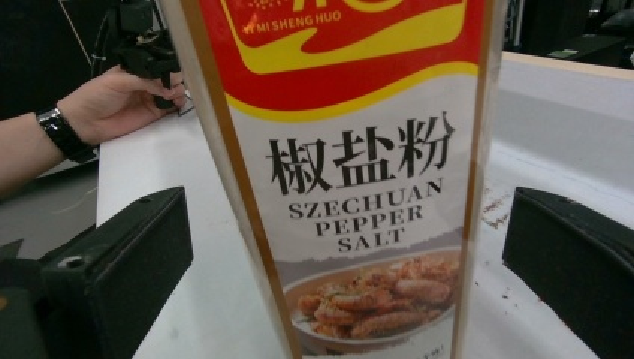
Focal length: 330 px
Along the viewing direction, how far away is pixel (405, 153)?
Around 71 millimeters

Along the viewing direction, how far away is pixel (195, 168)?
Around 308 millimeters

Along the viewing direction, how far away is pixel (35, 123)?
Around 356 millimeters

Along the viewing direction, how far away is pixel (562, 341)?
Around 137 millimeters

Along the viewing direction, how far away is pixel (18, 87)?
Around 1408 millimeters

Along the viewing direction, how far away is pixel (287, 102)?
Around 64 millimeters

